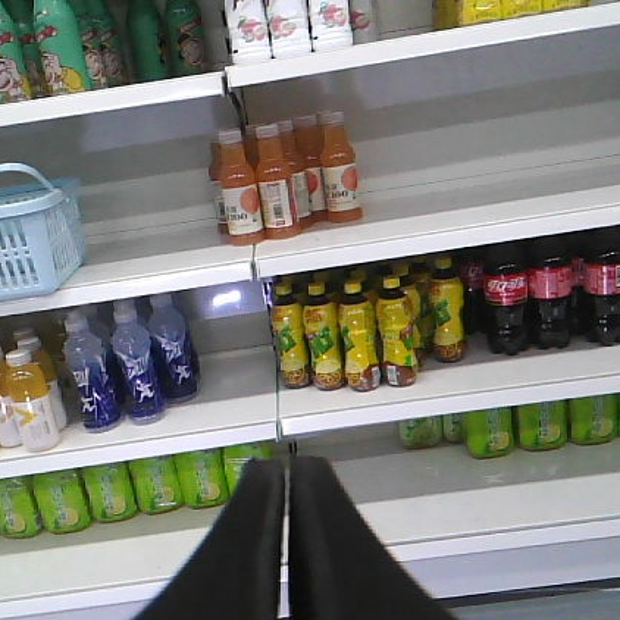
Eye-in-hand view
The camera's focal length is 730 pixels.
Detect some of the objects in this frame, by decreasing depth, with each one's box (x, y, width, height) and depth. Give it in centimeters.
- green bottle: [81, 461, 57, 62], 149.4 cm
- blue bottle: [148, 294, 52, 110], 140.0 cm
- dark cola bottle: [483, 242, 46, 114], 133.6 cm
- green bottle: [126, 0, 43, 82], 132.8 cm
- green bottle: [165, 0, 41, 76], 132.4 cm
- orange juice bottle: [276, 119, 37, 109], 131.9 cm
- orange juice bottle: [320, 112, 43, 111], 131.9 cm
- blue bottle: [112, 300, 53, 123], 131.3 cm
- blue bottle: [65, 313, 55, 119], 131.2 cm
- yellow bottle: [6, 350, 54, 101], 127.7 cm
- orange juice bottle: [256, 123, 45, 116], 126.1 cm
- orange juice bottle: [219, 129, 45, 116], 125.9 cm
- green bottle: [34, 0, 59, 95], 109.9 cm

